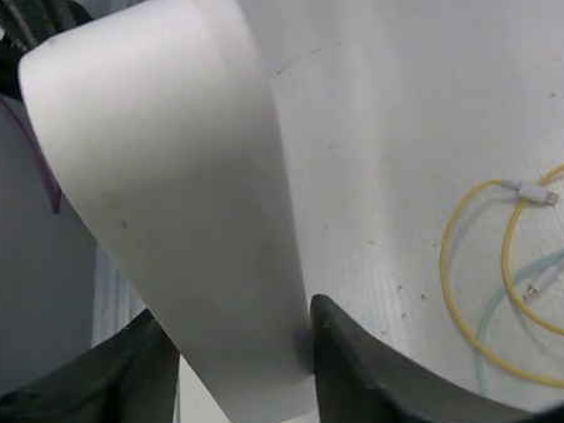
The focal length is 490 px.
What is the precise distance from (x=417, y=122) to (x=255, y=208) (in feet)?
0.969

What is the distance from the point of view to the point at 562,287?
0.266 m

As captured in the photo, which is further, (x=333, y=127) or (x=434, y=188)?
(x=333, y=127)

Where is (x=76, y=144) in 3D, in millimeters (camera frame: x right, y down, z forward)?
(-25, -8, 59)

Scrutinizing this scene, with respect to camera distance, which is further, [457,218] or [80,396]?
[457,218]

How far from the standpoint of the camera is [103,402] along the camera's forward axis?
68 mm

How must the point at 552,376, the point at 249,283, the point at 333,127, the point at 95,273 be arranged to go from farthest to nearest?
1. the point at 95,273
2. the point at 333,127
3. the point at 552,376
4. the point at 249,283

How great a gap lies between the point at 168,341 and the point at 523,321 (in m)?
0.221

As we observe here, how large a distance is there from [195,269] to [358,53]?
35.0 cm

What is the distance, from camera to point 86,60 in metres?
0.059

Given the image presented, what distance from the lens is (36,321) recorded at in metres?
0.462

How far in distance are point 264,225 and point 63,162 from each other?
31 millimetres

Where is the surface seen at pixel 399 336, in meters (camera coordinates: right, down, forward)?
(0.070, 0.075, 0.295)

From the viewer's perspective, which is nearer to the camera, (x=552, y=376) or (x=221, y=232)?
(x=221, y=232)

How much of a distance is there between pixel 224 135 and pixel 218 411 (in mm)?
310

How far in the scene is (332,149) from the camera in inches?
14.66

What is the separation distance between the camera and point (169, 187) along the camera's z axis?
0.216 feet

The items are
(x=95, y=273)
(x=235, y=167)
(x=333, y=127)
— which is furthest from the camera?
(x=95, y=273)

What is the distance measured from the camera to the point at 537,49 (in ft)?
1.069

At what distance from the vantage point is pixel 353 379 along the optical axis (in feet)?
0.281

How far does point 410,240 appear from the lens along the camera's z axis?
12.44 inches

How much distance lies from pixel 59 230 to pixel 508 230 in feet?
1.365

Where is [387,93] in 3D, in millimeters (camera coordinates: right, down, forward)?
(76, -85, 368)
